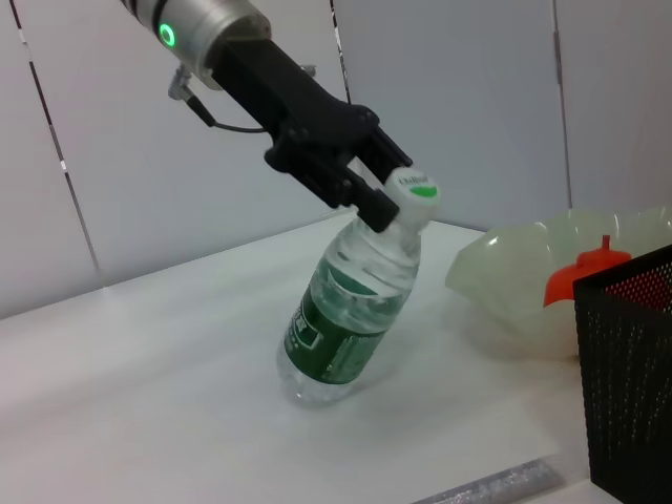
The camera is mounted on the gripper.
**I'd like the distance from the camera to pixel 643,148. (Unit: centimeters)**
roughly 54.0 centimeters

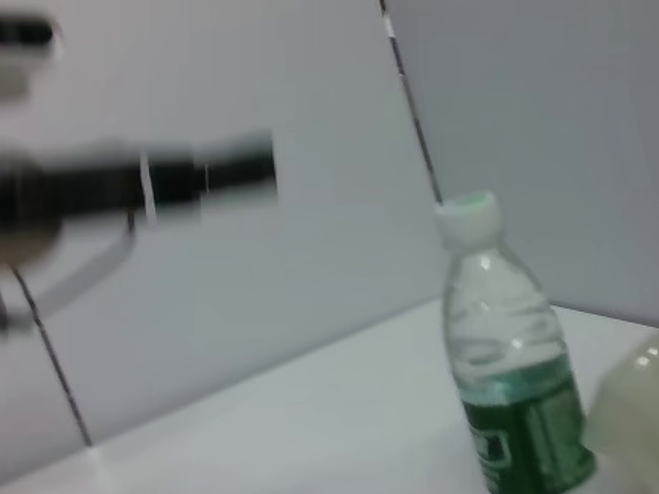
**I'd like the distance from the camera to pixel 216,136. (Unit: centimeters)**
roughly 86.1 centimeters

